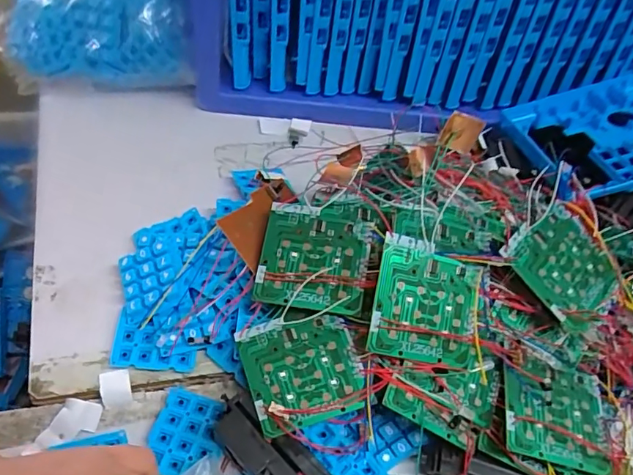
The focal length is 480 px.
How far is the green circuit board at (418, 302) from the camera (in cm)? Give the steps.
Endpoints: (420, 241), (420, 362)
True span ≈ 7.6 cm
Span in the image = 362 − 241 = 121 px
Depth = focal length × true span / span in the image = 480 × 7.6 / 121 = 30.1 cm
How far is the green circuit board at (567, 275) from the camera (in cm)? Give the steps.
Endpoints: (522, 226), (599, 315)
True span ≈ 8.0 cm
Span in the image = √((599 − 522)² + (315 − 226)²) = 118 px
Depth = focal length × true span / span in the image = 480 × 8.0 / 118 = 32.5 cm
